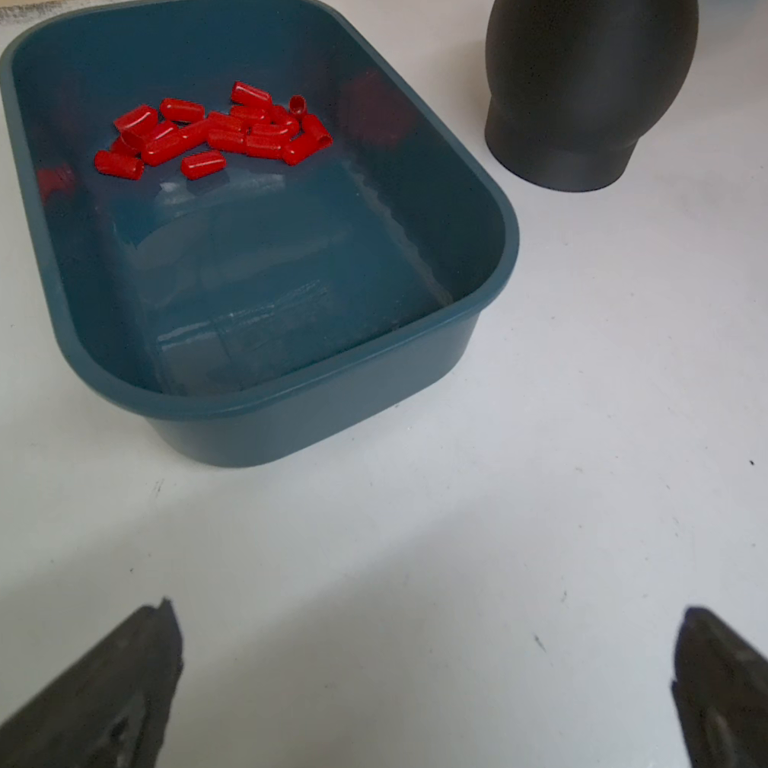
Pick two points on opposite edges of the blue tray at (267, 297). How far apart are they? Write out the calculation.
Real size ≈ 16.4 cm
Edges: (39, 267), (479, 165)
Apparent size = √((479 − 39)² + (267 − 165)²) = 452 px
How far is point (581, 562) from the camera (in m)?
0.194
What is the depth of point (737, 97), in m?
0.416
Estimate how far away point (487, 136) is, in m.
0.342
